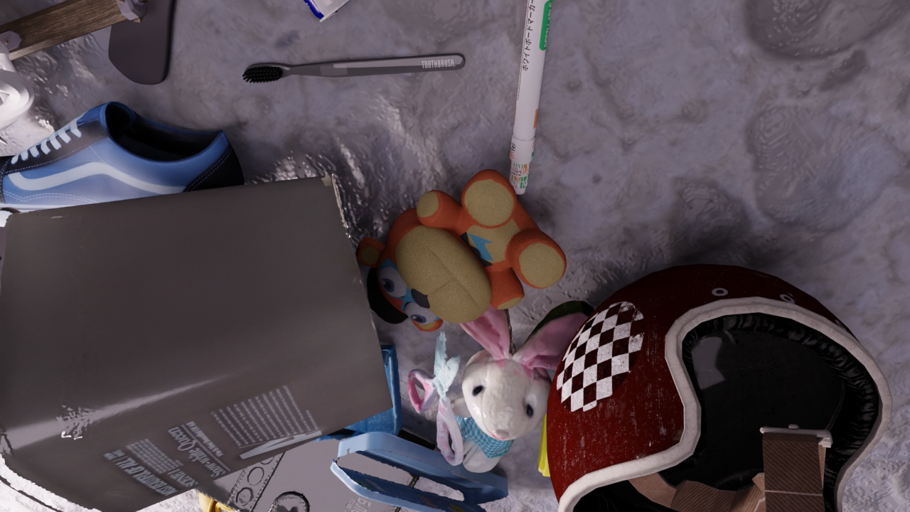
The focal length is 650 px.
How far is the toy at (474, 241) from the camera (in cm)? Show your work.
Opposite edges: (371, 309), (551, 238)
True size: about 15.2 cm
Size in the image = sqrt((551 - 371)^2 + (309 - 238)^2) = 193 px
Depth = focal length * true size / size in the image = 650 * 15.2 / 193 = 51.2 cm
